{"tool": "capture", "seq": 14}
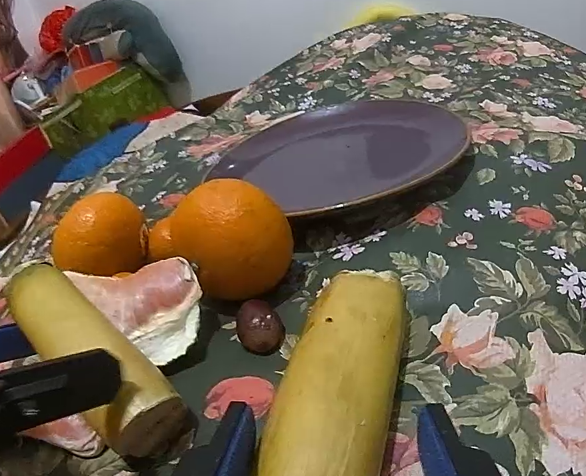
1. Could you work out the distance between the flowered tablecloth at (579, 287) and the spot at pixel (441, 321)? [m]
Roughly 0.070 meters
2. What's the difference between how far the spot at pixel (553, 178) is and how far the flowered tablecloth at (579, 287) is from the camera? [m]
Roughly 0.074 meters
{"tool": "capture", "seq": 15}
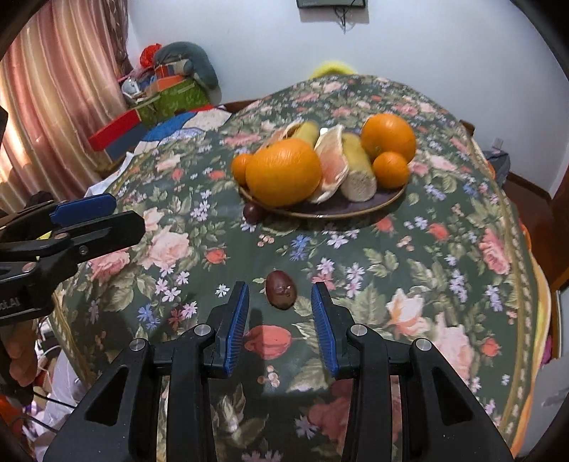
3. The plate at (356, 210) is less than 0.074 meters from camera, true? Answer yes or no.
No
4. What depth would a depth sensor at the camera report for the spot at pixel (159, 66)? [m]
Roughly 1.099 meters
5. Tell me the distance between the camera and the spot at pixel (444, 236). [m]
Roughly 0.167 meters
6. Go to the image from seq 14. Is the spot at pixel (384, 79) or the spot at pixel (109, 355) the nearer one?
The spot at pixel (109, 355)
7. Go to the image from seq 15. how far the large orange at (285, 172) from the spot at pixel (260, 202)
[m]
Roughly 0.045 meters
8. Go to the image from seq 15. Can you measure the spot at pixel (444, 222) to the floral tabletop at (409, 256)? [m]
Roughly 0.073 meters
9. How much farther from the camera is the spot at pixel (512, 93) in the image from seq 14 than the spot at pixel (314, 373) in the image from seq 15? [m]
0.257 meters
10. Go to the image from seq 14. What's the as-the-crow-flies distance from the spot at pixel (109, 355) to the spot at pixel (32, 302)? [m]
Roughly 0.069 meters
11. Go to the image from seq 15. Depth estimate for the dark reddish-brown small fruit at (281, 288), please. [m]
Roughly 0.147 meters
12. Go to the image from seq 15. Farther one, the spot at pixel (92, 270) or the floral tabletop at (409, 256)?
The spot at pixel (92, 270)
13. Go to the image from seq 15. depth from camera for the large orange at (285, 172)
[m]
Roughly 0.161 meters
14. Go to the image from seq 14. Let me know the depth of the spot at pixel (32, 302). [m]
Roughly 0.160 meters
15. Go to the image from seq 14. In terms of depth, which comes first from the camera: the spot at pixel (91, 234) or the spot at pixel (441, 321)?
The spot at pixel (441, 321)
